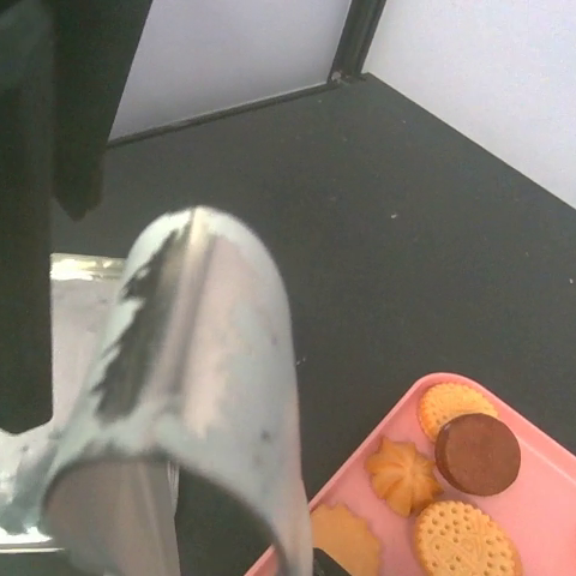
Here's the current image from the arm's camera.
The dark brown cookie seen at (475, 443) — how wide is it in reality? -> ~4.7 centimeters
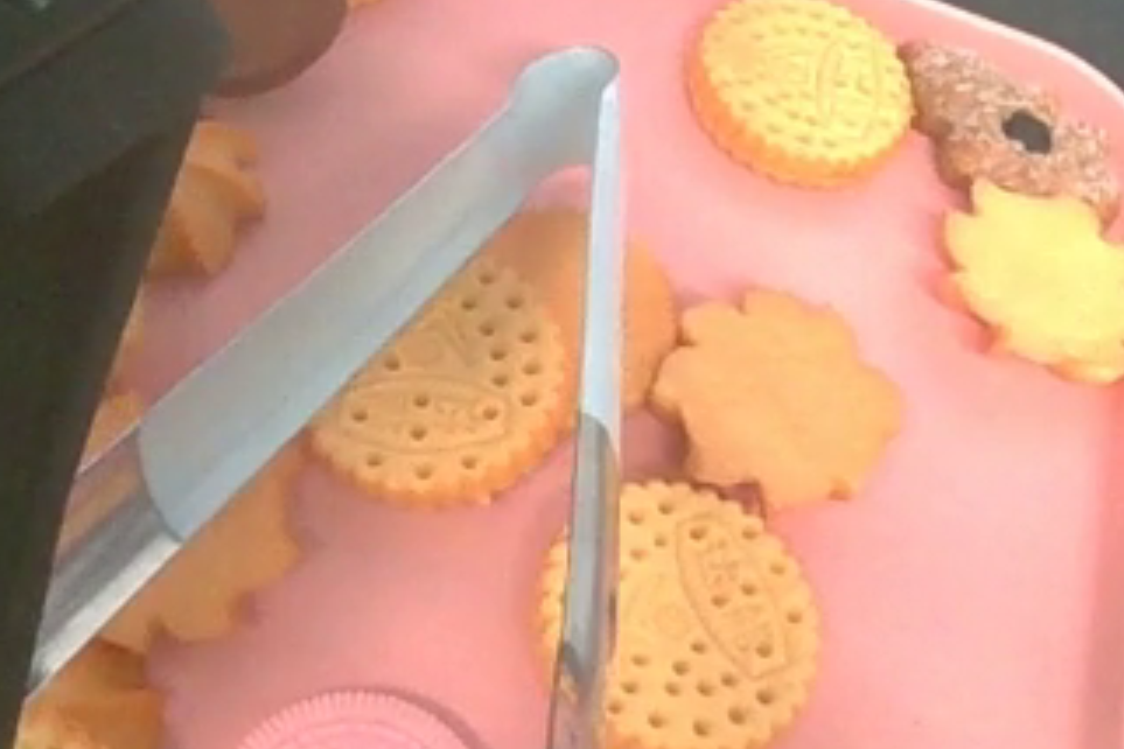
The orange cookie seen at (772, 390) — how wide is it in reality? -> ~4.1 centimeters
